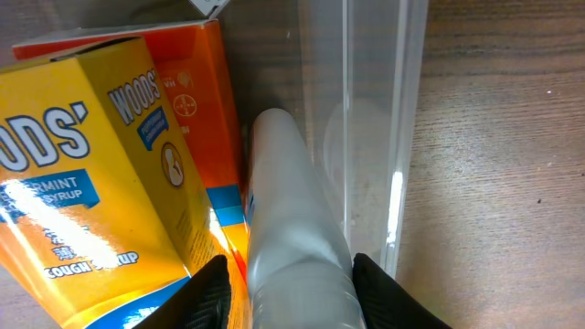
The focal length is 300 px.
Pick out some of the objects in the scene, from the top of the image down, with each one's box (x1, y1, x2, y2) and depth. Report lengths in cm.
clear plastic container: [0, 0, 428, 275]; 15.7 cm
orange medicine box: [13, 20, 249, 275]; 10.7 cm
yellow cough syrup box: [0, 37, 249, 329]; 8.5 cm

